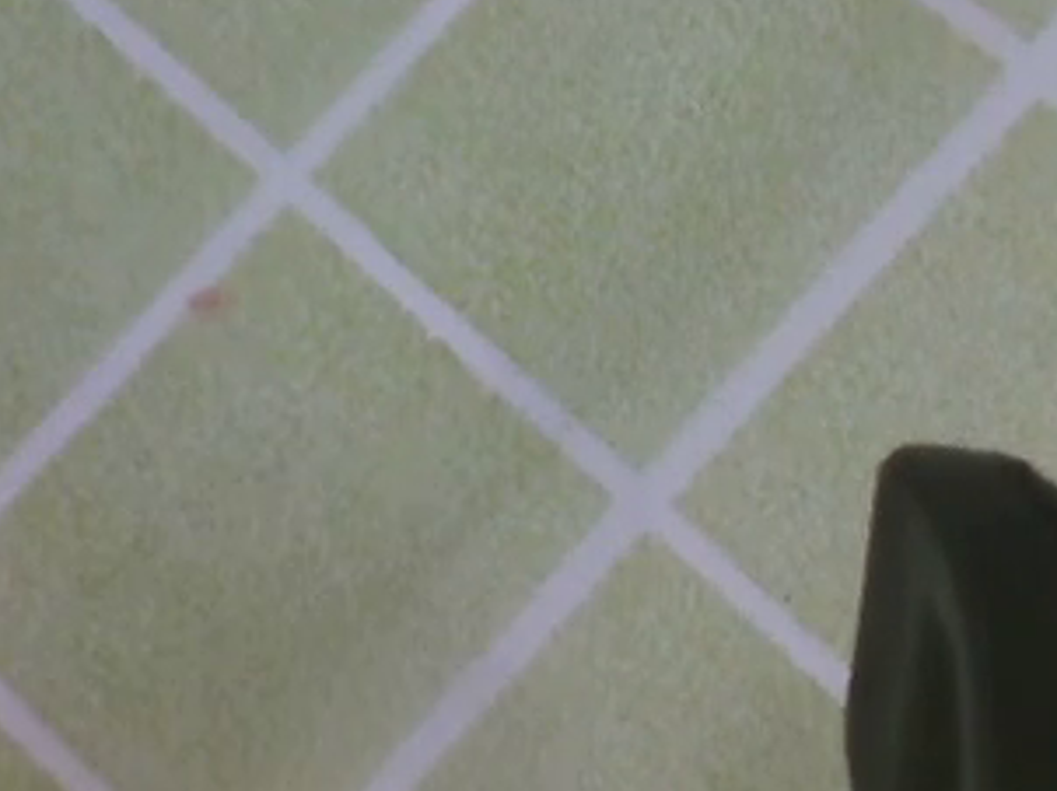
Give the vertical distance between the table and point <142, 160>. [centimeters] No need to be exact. 0
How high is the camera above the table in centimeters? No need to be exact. 18
